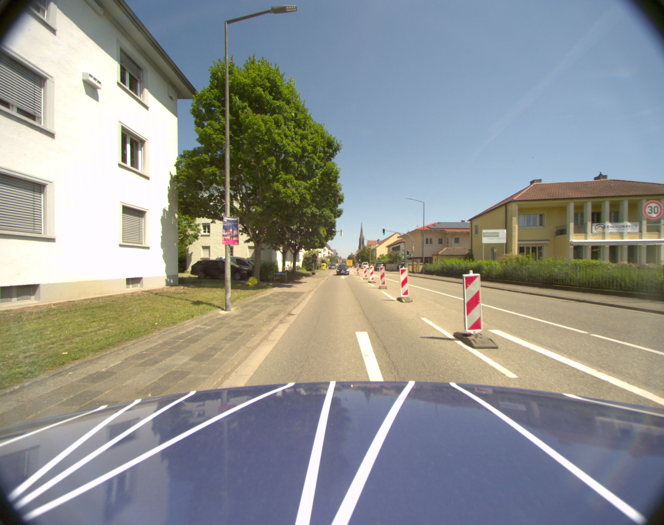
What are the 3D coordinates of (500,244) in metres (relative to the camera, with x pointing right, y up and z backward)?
(16.15, 1.99, -22.56)

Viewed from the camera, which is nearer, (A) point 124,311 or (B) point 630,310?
(A) point 124,311

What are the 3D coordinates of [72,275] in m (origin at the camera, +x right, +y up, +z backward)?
(-8.11, -0.33, -7.25)

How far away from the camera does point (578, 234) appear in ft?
69.1

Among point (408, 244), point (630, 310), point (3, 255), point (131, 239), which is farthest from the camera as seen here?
point (408, 244)

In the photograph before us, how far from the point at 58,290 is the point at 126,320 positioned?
3.30m

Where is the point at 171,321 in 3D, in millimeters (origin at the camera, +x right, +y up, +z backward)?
(-4142, -1427, -5957)

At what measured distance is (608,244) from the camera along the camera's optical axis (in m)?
19.1

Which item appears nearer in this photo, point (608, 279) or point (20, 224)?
point (20, 224)

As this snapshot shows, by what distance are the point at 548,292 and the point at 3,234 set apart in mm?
19331

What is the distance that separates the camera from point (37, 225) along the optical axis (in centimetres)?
651

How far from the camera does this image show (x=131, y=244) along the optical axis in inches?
371

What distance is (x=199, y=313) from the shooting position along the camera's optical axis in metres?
6.82

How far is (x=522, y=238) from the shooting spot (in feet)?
71.7

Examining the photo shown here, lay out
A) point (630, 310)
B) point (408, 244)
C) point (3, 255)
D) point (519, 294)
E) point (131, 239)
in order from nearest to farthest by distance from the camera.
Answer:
point (3, 255) → point (630, 310) → point (131, 239) → point (519, 294) → point (408, 244)

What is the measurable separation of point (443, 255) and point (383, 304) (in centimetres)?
2588

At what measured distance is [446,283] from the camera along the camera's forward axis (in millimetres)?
17490

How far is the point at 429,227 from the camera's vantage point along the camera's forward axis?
37.5 metres

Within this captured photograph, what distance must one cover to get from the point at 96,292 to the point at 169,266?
357 centimetres

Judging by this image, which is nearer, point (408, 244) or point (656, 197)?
point (656, 197)

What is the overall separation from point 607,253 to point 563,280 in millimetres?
13826

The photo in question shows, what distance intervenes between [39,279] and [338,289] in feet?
37.9

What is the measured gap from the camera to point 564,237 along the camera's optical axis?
804 inches
